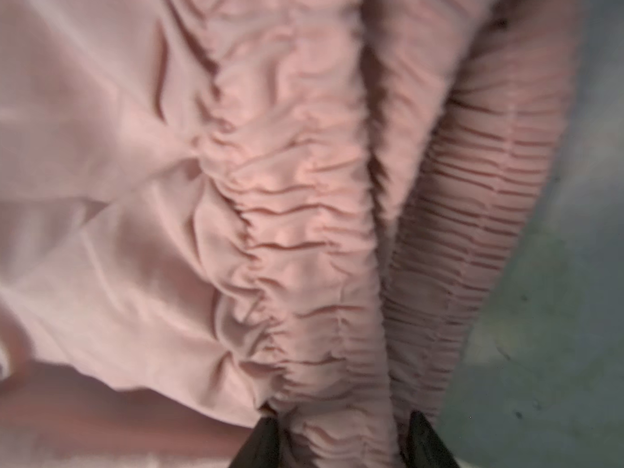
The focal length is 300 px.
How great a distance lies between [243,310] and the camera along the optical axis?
8.7cm

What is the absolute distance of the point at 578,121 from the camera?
0.075m

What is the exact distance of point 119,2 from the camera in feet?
0.227

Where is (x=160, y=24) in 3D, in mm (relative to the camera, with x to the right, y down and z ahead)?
(-31, -40, 68)

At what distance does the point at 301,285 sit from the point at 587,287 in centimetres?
7.8

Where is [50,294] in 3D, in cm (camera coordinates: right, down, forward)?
(-7.2, 1.6, 9.0)

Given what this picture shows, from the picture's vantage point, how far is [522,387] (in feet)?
0.275

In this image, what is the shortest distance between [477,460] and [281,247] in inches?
3.58

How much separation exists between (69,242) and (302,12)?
0.264ft

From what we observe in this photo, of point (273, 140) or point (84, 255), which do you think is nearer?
point (273, 140)

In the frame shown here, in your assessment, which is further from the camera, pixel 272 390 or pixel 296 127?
pixel 272 390

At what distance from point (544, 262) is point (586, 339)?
0.075 feet

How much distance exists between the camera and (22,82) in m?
0.081

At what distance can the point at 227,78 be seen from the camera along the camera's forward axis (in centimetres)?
6.5

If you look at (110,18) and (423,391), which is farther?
(423,391)

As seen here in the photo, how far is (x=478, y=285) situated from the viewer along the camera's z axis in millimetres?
84

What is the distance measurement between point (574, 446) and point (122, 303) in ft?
0.440

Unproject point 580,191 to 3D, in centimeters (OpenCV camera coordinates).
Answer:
(7.2, -1.1, 7.5)

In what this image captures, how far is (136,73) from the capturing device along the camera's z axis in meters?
0.072

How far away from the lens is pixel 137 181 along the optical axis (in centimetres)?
8.2

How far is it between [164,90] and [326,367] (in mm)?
73
